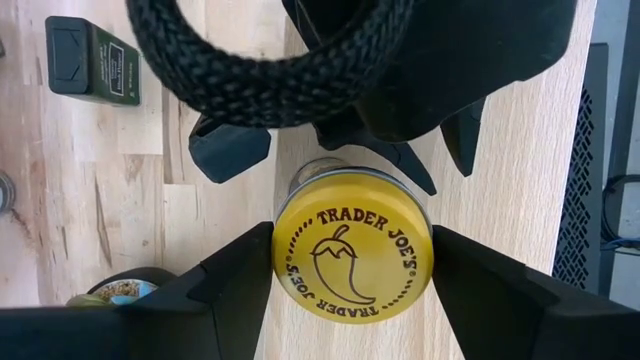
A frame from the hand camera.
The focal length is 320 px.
(1) Distance from the end of the fingers to the yellow lid, please. In inches, please. Reply in plain English.
Solution: About 0.6 inches straight-line.
